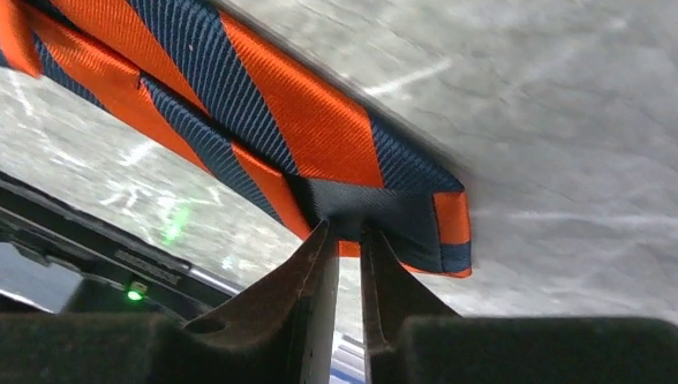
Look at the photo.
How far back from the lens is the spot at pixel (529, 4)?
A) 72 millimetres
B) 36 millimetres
A) 72 millimetres
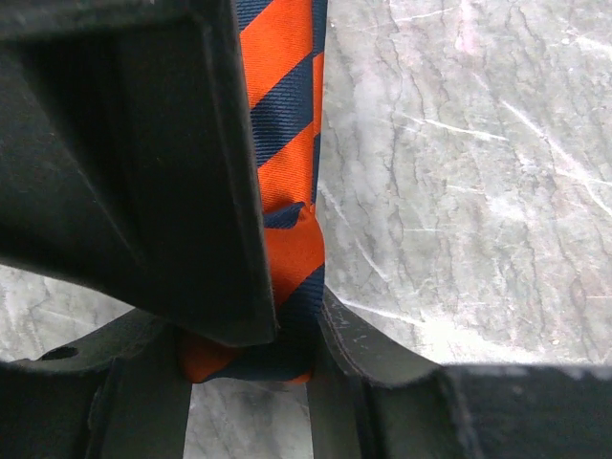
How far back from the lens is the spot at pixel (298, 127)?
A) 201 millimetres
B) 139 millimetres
B) 139 millimetres
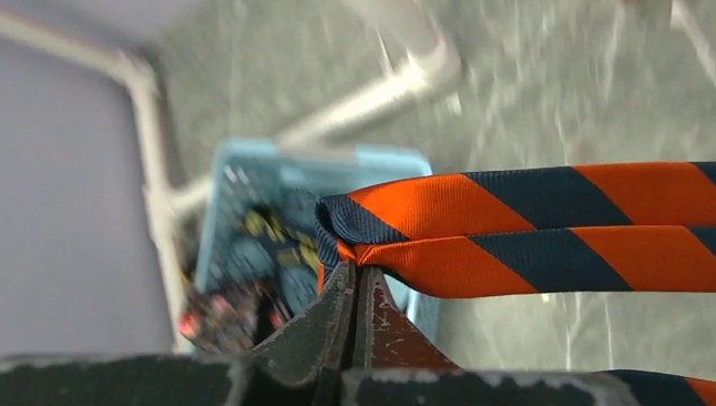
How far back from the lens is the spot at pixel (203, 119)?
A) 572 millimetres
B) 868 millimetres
A) 572 millimetres
